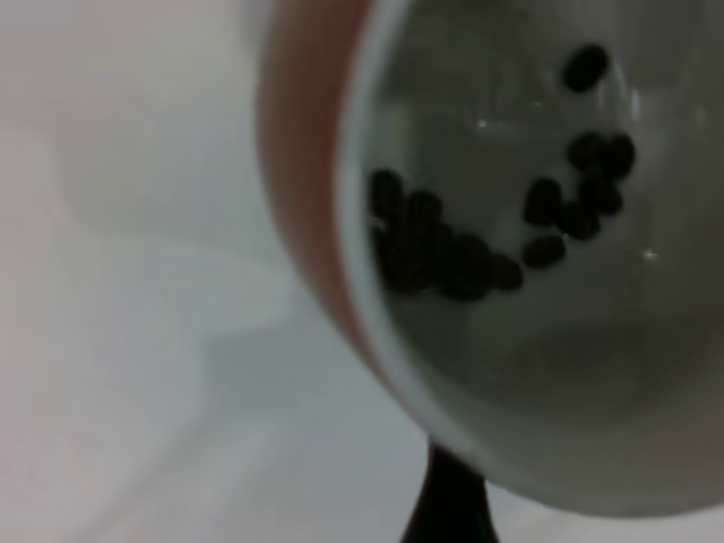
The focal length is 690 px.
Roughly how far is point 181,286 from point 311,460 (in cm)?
5.8

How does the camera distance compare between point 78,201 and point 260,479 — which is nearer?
point 78,201

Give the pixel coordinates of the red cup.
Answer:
(300,191)

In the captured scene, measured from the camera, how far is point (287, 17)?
0.145m

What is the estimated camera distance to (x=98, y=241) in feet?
0.508

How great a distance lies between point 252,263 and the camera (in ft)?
0.531

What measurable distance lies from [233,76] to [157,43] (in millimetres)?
16

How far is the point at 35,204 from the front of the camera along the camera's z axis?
0.493 ft

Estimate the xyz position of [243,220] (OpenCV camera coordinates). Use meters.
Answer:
(-0.026, -0.013, 0.158)

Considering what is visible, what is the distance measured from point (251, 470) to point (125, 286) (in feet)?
0.192

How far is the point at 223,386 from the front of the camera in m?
0.171

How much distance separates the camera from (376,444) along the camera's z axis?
183 millimetres

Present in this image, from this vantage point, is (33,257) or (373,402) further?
(373,402)

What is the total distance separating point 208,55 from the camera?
0.479 ft

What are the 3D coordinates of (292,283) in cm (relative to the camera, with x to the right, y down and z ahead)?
(-1.5, 0.1, 16.5)

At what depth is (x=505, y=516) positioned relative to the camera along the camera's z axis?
19.7 centimetres
